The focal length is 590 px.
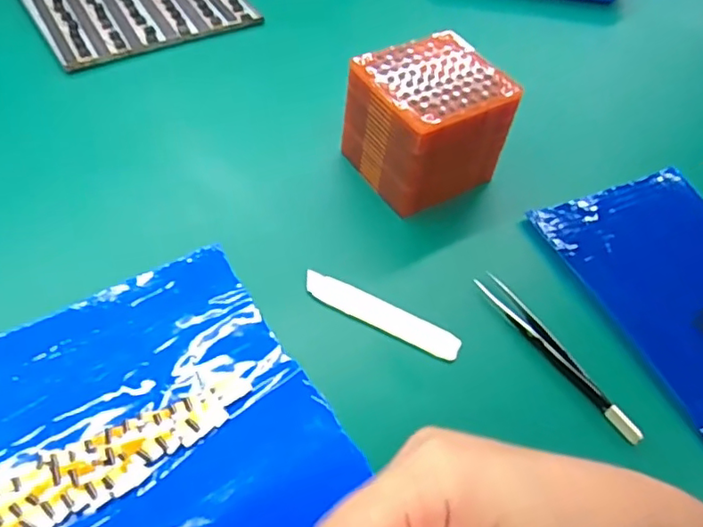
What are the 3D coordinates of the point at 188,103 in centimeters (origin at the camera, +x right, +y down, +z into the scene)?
(-13.4, -13.1, 48.9)

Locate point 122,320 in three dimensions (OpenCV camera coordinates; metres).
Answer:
(-0.135, 0.033, 0.352)

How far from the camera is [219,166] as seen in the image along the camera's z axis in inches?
18.05

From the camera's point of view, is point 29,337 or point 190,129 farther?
point 190,129

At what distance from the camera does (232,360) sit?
1.108ft

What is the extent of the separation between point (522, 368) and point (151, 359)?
8.41 inches

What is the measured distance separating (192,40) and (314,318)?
31.0cm

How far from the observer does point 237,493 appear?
0.973 ft

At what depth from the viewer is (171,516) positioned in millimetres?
287

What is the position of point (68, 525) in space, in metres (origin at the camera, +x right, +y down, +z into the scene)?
(-0.133, 0.123, 0.282)

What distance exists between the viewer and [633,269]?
1.293 feet

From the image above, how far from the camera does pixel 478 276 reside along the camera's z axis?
0.385 meters

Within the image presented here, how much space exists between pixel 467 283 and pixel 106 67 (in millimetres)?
349

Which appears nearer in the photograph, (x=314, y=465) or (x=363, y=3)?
(x=314, y=465)

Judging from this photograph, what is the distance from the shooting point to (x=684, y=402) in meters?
0.328

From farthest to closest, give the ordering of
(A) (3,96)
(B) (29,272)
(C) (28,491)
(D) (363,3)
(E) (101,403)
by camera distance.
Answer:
(D) (363,3), (A) (3,96), (B) (29,272), (E) (101,403), (C) (28,491)

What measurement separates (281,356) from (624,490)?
7.81 inches

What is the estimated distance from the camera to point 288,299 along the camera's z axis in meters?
0.365

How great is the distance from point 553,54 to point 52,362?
0.553 m

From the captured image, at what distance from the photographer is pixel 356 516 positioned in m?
0.179

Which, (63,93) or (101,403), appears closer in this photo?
(101,403)

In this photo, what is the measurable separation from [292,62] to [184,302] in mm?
262

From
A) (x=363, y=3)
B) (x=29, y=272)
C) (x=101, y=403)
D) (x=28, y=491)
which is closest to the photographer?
(x=28, y=491)
